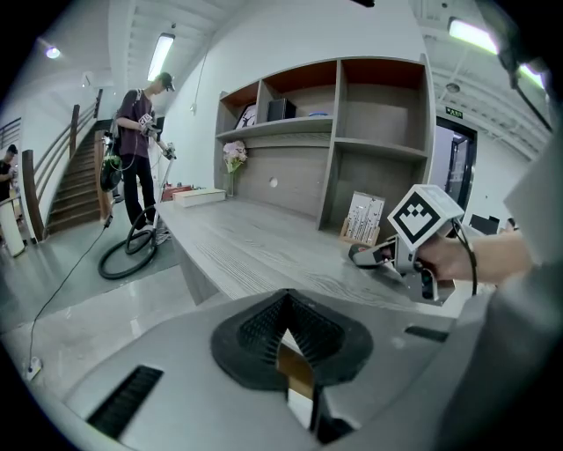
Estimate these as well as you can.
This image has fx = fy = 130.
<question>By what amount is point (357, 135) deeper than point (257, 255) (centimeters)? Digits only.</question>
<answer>11.1</answer>
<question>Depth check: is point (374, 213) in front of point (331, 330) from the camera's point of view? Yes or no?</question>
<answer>No.</answer>
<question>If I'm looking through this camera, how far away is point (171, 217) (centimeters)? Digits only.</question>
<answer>37.9</answer>
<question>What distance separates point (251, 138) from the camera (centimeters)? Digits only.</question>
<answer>60.0</answer>
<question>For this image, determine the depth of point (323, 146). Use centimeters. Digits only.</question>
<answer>44.2</answer>
